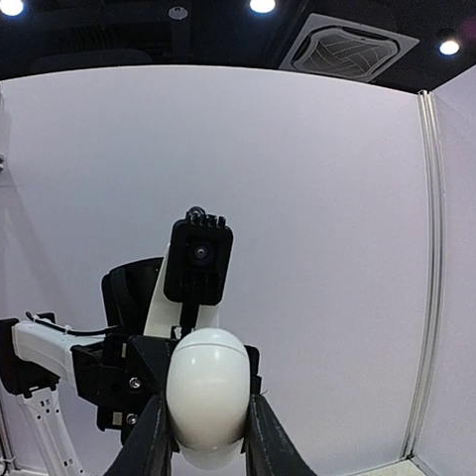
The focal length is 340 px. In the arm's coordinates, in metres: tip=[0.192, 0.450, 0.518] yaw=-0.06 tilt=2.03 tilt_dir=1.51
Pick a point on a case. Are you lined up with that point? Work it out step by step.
Case: pixel (207, 392)
Going straight down, the gripper lands at: (206, 411)
Offset right in the image ≈ 0.000 m
Offset up in the image ≈ -0.015 m (as if seen from straight overhead; perspective puts the point's pixel above the landing spot)
Image right, in the arm's axes = (cos(yaw), sin(yaw)) = (cos(-0.06), sin(-0.06)) = (0.998, -0.060)
Image up, in the arm's axes = (-sin(yaw), cos(yaw)) = (0.060, 0.998)
Move = offset right × image right + offset up × image up = 0.000 × (0.998, -0.060) + (-0.015) × (0.060, 0.998) = (-0.001, -0.015) m
New position = tip + move = (0.192, 0.450) + (-0.001, -0.015) = (0.191, 0.435) m
Length of the move = √((-0.001)² + (-0.015)²) = 0.015 m
Lined up (within 0.02 m)? 0.015 < 0.02, so yes
